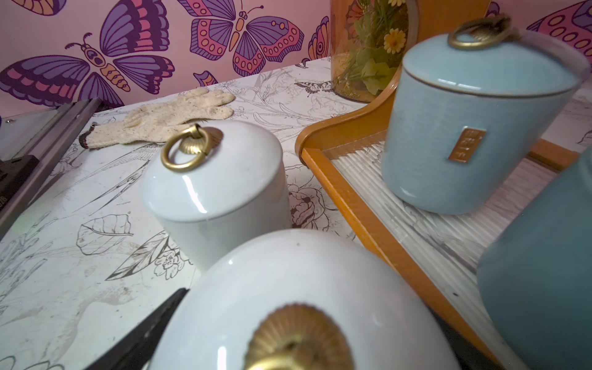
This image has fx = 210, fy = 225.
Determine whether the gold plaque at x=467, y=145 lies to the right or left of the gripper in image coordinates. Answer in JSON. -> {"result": "right"}
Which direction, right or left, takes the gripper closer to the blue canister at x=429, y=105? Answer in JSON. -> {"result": "right"}
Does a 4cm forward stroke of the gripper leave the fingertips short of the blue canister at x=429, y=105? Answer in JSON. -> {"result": true}
